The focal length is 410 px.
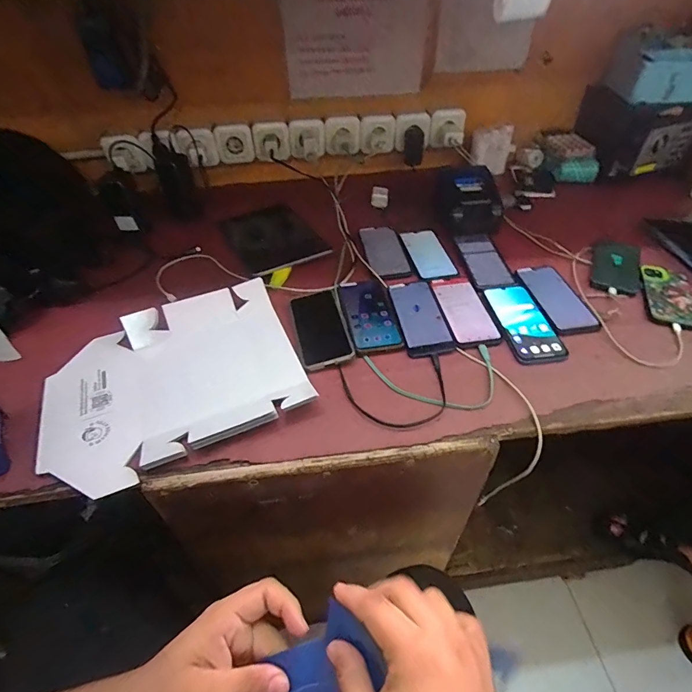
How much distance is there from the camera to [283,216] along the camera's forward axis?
3.362ft

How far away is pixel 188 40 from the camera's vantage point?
0.79 m

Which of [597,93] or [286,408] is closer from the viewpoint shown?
[286,408]

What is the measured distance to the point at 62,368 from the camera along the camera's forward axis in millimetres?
617

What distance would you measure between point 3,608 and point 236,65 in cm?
115.9

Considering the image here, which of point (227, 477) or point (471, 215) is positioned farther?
point (471, 215)

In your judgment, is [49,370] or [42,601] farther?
[42,601]

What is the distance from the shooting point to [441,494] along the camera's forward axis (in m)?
0.58

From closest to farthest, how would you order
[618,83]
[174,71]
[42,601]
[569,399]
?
[569,399], [42,601], [174,71], [618,83]

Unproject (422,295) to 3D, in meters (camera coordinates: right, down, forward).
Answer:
(0.131, -0.086, 0.704)

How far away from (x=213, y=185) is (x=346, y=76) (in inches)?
16.25

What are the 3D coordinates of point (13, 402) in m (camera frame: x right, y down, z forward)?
(-0.460, 0.079, 0.567)

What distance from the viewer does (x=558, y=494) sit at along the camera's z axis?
100.0 cm

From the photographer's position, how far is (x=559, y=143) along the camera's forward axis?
1.01 metres

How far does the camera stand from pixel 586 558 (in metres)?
1.01

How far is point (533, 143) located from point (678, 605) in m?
1.26

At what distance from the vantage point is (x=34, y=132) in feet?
2.76

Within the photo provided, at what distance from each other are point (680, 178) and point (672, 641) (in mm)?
1154

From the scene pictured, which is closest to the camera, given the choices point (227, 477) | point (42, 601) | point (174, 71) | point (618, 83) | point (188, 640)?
point (188, 640)

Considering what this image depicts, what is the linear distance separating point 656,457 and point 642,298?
17.85 inches

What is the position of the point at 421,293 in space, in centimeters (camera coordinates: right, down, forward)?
(13.1, -9.1, 70.8)

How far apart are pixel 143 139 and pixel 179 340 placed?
58.4 centimetres

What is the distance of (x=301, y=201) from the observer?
101.4cm
